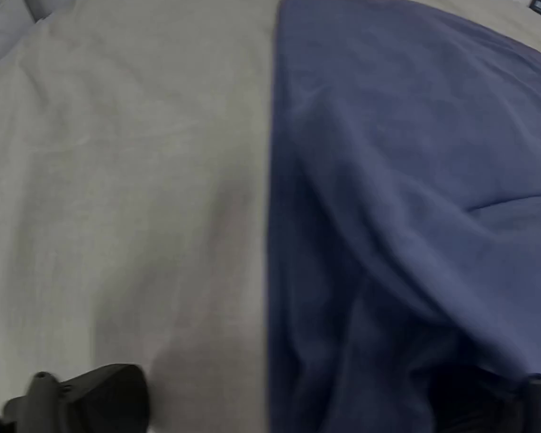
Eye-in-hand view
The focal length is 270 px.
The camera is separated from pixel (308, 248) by 104 millimeters.
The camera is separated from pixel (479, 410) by 46 millimeters.
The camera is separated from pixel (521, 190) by 106 millimeters.
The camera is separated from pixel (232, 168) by 121 millimeters.
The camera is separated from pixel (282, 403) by 81 millimeters.
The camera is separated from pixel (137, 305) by 97 millimeters.
